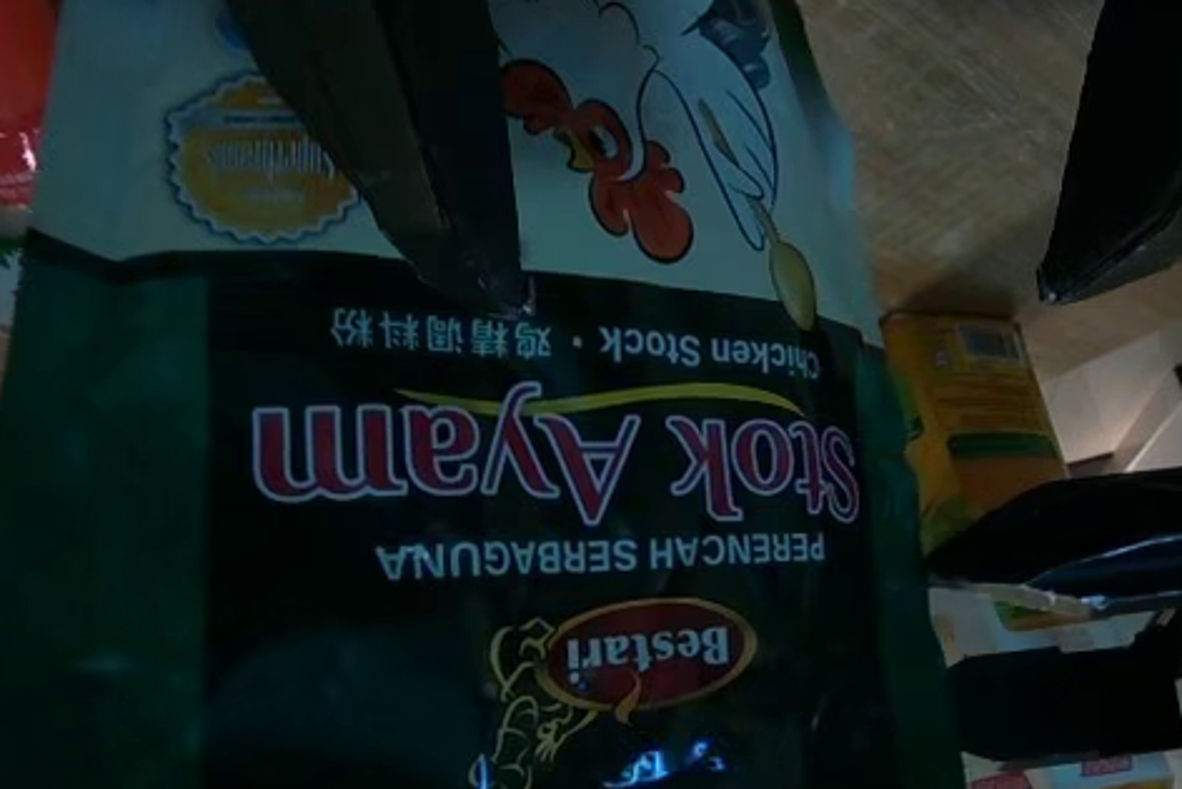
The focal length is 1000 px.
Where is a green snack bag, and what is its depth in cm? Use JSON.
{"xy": [411, 629], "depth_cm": 11.9}
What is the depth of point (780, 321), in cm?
16.4
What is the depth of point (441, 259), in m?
0.093
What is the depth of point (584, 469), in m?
0.137
